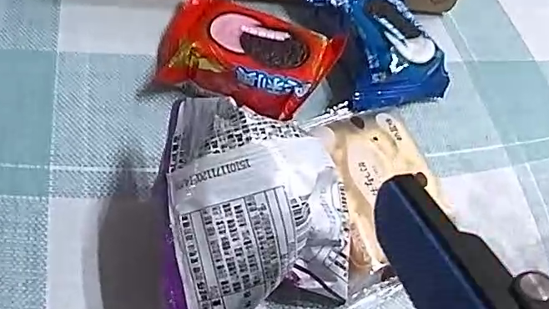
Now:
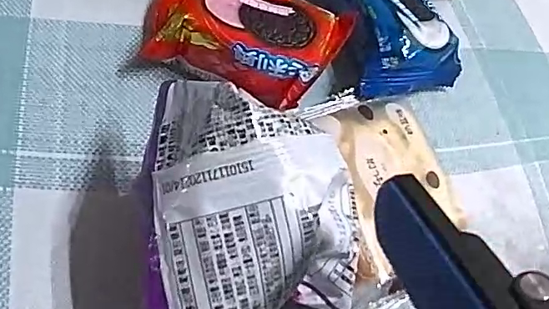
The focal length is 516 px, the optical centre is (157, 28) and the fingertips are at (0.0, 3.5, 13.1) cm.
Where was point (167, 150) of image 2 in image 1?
[178, 156]
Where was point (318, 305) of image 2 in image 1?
[316, 289]
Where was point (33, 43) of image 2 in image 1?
[61, 74]
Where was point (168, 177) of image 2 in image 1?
[180, 176]
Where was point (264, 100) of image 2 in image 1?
[265, 114]
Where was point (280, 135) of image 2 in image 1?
[272, 138]
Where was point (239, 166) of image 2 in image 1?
[238, 164]
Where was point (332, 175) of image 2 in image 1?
[319, 171]
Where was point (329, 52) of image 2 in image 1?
[322, 70]
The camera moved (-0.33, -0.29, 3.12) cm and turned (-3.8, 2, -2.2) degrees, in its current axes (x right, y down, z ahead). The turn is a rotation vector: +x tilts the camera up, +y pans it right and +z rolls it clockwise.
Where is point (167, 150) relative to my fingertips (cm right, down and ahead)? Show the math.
Same point in image 1: (178, 156)
Lens distortion: small
Without the rotation = (178, 156) rotated by (3.8, -2, 2.2) degrees = (156, 120)
Parallax in y = 120 - 150 = -30 px
Pixels from centre = 120 - 28 = 92 px
Depth = (focal length * move down - pixels from centre * move ahead) / parallax = (516 * (-0.29) - 92 * 3.12) / (-30) = (-149.64 - 287.04) / (-30) = -436.68 / (-30) = 14.6 cm
Right of the camera = (x - centre x) * depth / focal length = (167 - 157) * 14.6 / 516 = 0.3 cm
Down from the camera = (y - centre y) * depth / focal length = (150 - 28) * 14.6 / 516 = 3.5 cm
From the fingertips = (right, down, depth) - fingertips = (0.3, 3.5, 14.6) - (0.0, 3.5, 13.1) = (0.3, 0.0, 1.5) cm
Between the fingers? maybe
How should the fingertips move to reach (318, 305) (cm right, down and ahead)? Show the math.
Same point in image 1: (316, 289)
Lens distortion: significant, but it mostly cancels in the depth
Without the rotation = (316, 289) rotated by (3.8, -2, 2.2) degrees = (283, 250)
Parallax in y = 250 - 305 = -55 px
Pixels from centre = 250 - 28 = 222 px
Depth = (focal length * move down - pixels from centre * move ahead) / parallax = (516 * (-0.29) - 222 * 3.12) / (-55) = (-149.64 - 692.64) / (-55) = -842.28 / (-55) = 15.3 cm
Right of the camera: about 5.6 cm
Down from the camera: about 9.5 cm
From the fingertips = (right, down, depth) - fingertips = (5.6, 9.5, 15.3) - (0.0, 3.5, 13.1) = (5.6, 6.0, 2.2) cm
Between the fingers? no
